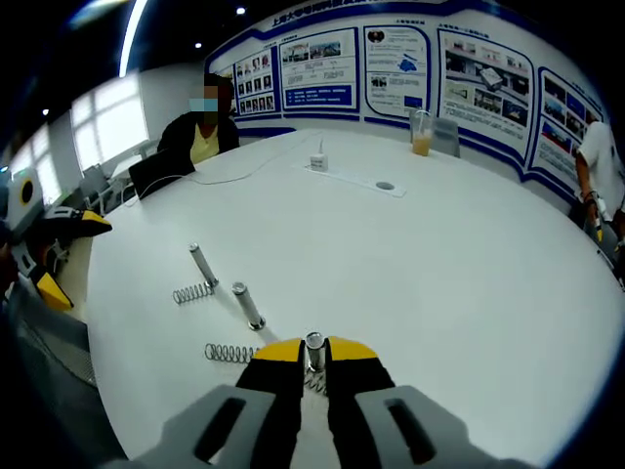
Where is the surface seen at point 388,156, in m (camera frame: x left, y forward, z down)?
(-0.235, 0.599, -0.275)

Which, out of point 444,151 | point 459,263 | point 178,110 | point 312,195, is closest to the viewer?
point 459,263

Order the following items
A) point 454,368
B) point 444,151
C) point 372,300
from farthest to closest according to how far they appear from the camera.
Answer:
point 444,151 > point 372,300 > point 454,368

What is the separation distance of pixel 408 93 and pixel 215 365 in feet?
7.342

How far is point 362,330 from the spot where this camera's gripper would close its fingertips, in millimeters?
65

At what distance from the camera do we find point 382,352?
15.5 cm

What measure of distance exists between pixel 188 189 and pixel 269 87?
2.864 metres

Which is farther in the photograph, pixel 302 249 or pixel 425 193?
pixel 425 193

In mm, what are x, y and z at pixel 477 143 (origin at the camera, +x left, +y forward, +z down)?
(-1479, 1287, -903)

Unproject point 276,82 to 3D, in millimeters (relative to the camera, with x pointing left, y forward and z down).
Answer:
(553, 2225, -2244)

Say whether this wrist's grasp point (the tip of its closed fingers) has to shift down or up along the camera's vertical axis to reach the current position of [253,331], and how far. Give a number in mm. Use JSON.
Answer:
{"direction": "down", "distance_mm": 24}

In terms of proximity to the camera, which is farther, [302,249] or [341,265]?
[302,249]

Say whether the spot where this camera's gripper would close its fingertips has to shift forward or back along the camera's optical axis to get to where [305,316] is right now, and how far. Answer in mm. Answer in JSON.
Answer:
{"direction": "forward", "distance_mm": 63}

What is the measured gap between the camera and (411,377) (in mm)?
131

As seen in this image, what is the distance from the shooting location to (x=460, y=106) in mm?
1189

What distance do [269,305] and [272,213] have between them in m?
0.180

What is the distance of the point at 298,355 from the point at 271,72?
10.741 feet

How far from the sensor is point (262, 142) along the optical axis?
2.800 feet

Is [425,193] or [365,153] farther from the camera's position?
[365,153]

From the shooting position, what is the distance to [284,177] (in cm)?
46.5

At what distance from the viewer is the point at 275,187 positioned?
422mm

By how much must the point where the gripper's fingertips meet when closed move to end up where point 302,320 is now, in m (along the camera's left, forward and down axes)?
(0.017, 0.059, 0.014)

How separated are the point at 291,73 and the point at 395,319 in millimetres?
2956

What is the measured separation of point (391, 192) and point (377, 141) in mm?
561

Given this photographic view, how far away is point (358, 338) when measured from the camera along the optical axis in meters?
0.167

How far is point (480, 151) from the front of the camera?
1304 mm

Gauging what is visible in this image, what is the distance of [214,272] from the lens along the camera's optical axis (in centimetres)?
23.5
